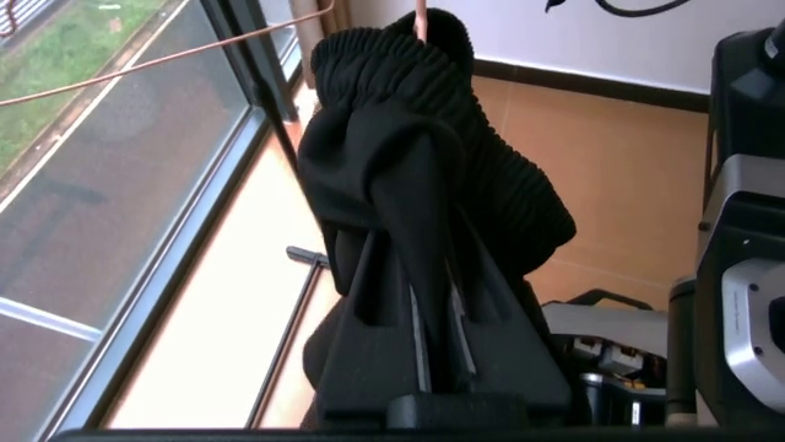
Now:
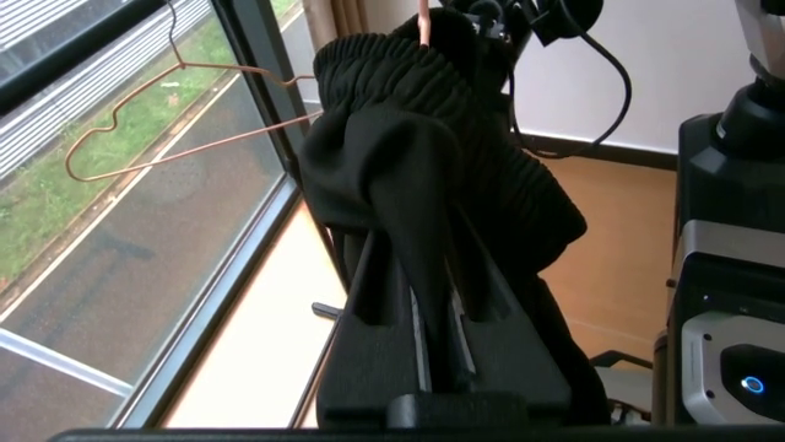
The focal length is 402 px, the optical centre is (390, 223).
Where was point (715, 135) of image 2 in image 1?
[763, 55]
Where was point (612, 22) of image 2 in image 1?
out of view
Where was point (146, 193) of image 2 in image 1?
[87, 127]
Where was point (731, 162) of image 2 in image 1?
[779, 87]
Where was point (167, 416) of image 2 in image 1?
[138, 367]
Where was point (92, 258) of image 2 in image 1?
[28, 204]
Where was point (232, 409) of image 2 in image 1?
[207, 358]
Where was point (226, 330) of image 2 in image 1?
[195, 278]
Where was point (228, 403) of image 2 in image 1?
[203, 352]
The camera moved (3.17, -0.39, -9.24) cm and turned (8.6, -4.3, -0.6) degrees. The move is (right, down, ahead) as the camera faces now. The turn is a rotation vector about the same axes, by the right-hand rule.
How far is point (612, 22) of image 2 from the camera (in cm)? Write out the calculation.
Match in image 1: out of view, so can't triangulate
Depth ≈ 132.5 cm
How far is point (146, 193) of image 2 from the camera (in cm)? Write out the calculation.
Match in image 1: (87, 127)
Lens distortion: small
With the camera's turn undone = (87, 127) rotated by (-8.6, 4.3, 0.6) degrees = (139, 189)
Shift in x = 139 - 146 = -7 px, too small to triangulate
Depth ≈ 122.4 cm
